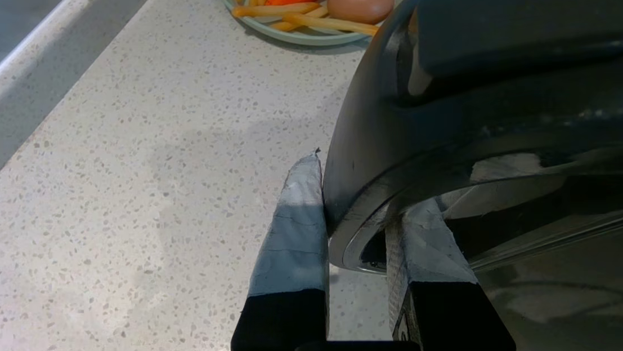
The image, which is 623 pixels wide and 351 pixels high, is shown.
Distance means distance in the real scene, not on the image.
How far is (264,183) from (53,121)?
181mm

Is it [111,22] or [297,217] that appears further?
[111,22]

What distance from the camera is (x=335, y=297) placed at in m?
0.256

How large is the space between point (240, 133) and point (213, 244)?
0.307ft

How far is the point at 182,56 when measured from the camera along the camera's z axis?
32.9cm

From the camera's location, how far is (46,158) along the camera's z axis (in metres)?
0.285

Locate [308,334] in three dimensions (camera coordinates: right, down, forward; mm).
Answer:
(-1, 32, 72)

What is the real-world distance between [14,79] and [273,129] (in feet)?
0.623

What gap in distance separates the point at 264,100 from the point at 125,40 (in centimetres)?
14.1

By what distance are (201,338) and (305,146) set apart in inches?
6.38

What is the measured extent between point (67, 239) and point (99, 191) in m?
0.040

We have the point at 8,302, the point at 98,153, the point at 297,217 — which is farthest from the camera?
the point at 98,153

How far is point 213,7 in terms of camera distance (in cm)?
35.2

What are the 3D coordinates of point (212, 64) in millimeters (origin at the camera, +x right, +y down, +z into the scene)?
(-89, -99, 327)

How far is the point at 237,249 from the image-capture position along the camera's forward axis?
0.874 ft

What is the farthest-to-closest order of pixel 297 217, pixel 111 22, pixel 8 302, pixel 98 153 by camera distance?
pixel 111 22 > pixel 98 153 > pixel 8 302 > pixel 297 217

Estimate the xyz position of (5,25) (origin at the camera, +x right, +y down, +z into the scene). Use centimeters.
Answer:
(-21.4, -10.5, 25.8)

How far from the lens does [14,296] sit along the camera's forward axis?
9.70 inches

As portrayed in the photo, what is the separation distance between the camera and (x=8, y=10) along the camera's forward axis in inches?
10.08

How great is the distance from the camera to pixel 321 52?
0.338m

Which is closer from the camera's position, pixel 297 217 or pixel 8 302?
pixel 297 217

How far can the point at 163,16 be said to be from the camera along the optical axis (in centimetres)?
34.5

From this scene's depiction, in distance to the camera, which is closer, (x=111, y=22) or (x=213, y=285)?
(x=213, y=285)
